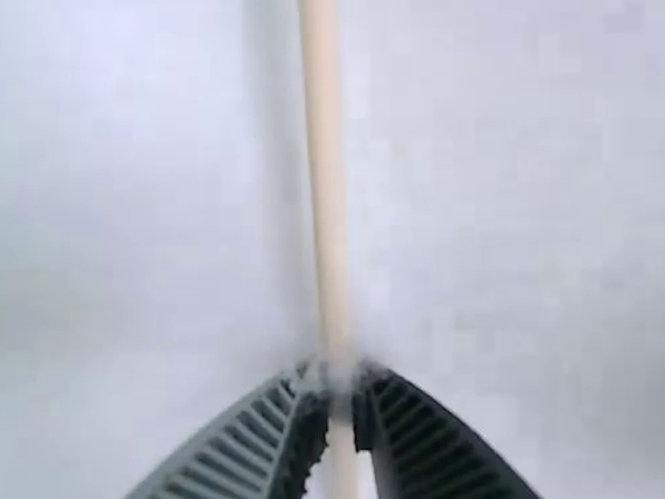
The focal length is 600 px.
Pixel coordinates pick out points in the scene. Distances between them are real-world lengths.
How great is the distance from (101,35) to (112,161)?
0.022m

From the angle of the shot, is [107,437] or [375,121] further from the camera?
[107,437]

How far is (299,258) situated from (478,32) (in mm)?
53

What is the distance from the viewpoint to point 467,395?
13.1cm

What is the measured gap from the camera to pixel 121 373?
5.32 inches

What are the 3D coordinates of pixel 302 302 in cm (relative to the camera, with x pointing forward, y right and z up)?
(12.6, -0.6, -1.1)

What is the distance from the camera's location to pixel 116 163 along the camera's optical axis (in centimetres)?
11.3

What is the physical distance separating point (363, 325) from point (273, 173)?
3.6 cm

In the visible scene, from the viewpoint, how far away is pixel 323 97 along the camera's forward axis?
103 millimetres

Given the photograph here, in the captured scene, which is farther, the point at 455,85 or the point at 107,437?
the point at 107,437

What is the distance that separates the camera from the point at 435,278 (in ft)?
0.387

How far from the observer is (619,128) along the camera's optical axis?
10.4 cm

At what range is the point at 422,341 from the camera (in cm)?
12.5

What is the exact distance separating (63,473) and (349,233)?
96 mm

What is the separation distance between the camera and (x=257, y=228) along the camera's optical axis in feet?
0.389

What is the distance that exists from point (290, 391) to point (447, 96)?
6.2 cm

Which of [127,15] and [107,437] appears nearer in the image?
[127,15]

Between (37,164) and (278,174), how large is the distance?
4.4 centimetres

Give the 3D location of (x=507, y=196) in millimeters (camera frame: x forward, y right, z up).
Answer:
(110, 32, 10)

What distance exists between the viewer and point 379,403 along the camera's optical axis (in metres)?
0.117

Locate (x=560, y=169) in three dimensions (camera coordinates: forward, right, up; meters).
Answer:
(0.107, 0.041, 0.014)
